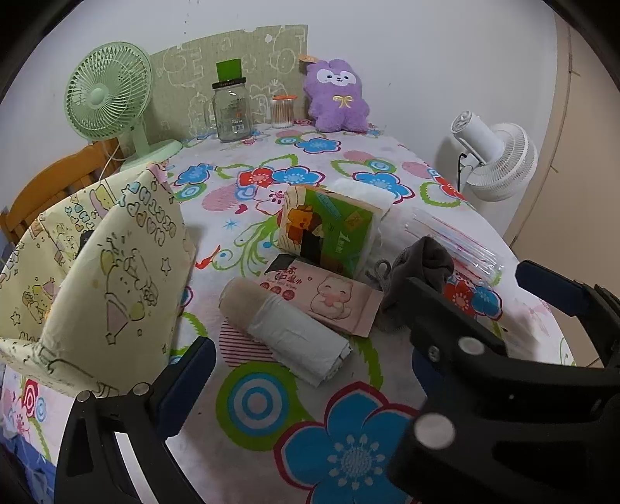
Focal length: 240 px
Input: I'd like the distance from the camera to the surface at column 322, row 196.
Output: 167 millimetres.
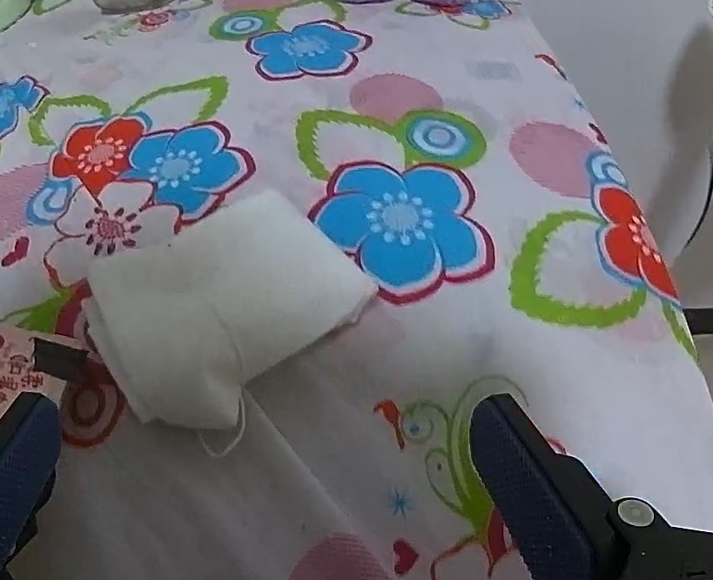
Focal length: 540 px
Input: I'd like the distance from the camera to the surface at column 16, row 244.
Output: 216 millimetres.
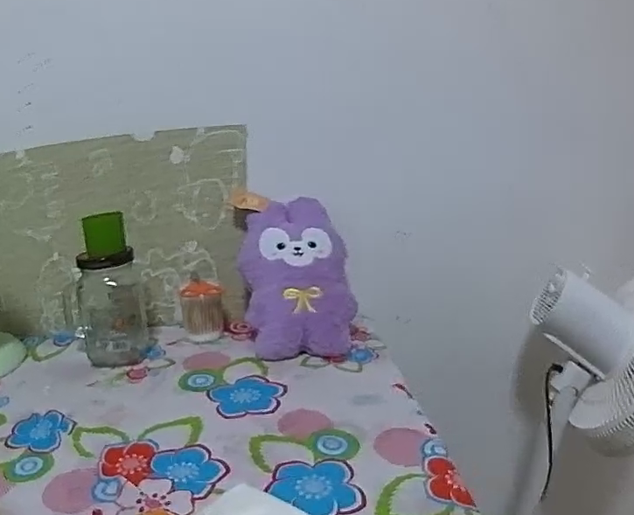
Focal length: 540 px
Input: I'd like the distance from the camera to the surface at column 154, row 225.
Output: 742 millimetres.
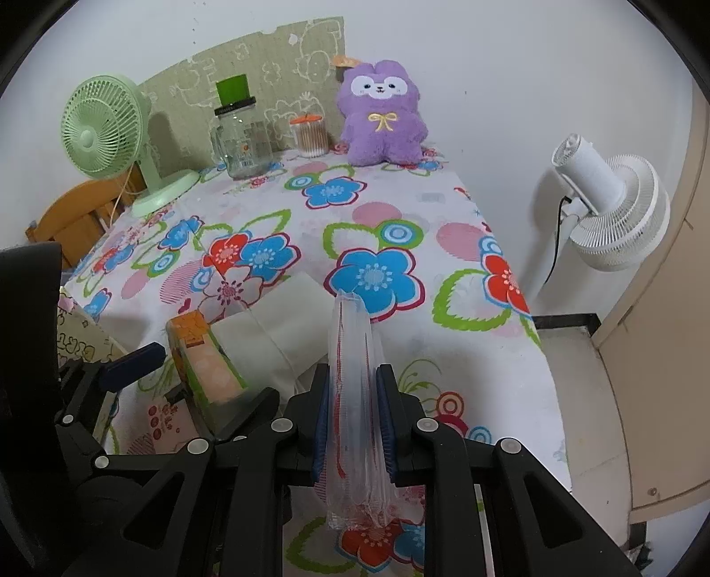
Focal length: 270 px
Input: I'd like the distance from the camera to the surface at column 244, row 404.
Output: 119 millimetres.
